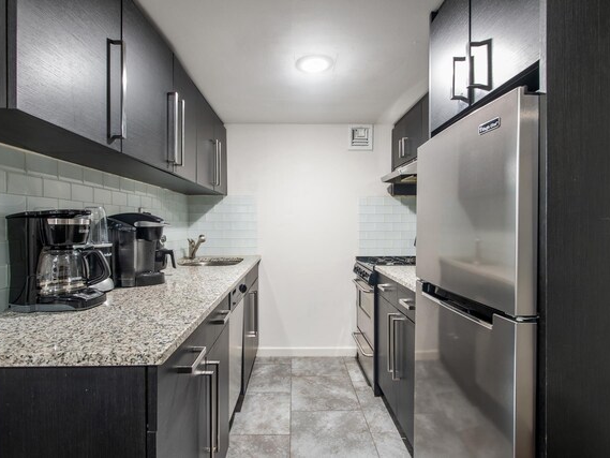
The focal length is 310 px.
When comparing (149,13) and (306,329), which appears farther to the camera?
(306,329)

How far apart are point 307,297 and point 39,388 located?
2343 mm

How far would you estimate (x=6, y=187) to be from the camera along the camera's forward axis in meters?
1.04

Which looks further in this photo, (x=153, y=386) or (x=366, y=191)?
(x=366, y=191)

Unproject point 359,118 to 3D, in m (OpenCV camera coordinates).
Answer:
(0.48, -0.98, 2.73)

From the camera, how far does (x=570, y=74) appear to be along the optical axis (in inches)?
31.9

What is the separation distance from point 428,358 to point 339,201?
5.91 ft

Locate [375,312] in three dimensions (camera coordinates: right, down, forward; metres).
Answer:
(0.50, 0.59, 2.16)

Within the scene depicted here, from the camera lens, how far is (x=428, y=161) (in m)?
1.33

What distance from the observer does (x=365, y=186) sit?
2.91 metres

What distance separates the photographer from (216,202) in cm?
289

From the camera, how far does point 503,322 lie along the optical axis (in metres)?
0.87

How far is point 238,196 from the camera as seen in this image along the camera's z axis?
114 inches

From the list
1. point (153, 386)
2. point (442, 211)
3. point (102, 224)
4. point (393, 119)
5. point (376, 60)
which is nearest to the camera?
point (153, 386)

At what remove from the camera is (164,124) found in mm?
1494

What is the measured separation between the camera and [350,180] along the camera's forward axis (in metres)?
2.91

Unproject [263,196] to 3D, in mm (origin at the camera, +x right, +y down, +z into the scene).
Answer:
(-399, -305, 2885)

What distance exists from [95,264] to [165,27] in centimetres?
114

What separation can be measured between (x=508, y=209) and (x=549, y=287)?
0.73ft

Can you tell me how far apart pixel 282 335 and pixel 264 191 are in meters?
1.38

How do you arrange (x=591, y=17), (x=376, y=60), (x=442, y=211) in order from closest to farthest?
(x=591, y=17), (x=442, y=211), (x=376, y=60)

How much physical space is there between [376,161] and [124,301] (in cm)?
240

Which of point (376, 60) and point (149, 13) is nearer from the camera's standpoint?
point (149, 13)
